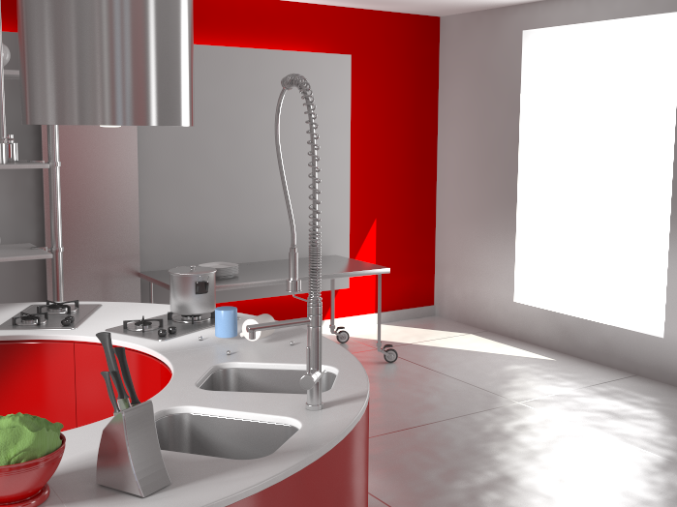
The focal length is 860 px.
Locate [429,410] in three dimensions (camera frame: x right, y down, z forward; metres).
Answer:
(0.54, 0.93, 5.07)

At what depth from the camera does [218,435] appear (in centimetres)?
239

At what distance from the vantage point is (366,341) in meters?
6.71

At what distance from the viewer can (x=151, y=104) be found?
10.2 ft

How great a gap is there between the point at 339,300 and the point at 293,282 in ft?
15.3

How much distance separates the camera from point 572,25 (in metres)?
6.10

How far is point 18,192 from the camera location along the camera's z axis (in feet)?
17.5

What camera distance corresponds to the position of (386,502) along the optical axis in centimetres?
384

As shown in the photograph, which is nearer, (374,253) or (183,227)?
(183,227)

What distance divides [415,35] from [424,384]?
3.11m

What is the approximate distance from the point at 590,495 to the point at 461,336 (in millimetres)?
3013

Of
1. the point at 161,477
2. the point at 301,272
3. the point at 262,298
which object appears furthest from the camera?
the point at 262,298

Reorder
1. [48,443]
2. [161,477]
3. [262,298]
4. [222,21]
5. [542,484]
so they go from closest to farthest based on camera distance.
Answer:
[48,443]
[161,477]
[542,484]
[222,21]
[262,298]

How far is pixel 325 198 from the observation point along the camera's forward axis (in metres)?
6.53

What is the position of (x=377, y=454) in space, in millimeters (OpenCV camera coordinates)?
(199, 1023, 4398)

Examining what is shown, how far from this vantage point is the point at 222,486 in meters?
1.88

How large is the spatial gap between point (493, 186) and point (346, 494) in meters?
4.90

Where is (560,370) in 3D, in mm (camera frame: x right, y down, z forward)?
(1536, 808, 5919)

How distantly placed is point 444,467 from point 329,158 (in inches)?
116

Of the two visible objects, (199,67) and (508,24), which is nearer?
(199,67)

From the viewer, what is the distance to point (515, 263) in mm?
6719

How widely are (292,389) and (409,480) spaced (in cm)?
146

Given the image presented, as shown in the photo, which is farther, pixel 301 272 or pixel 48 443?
pixel 301 272
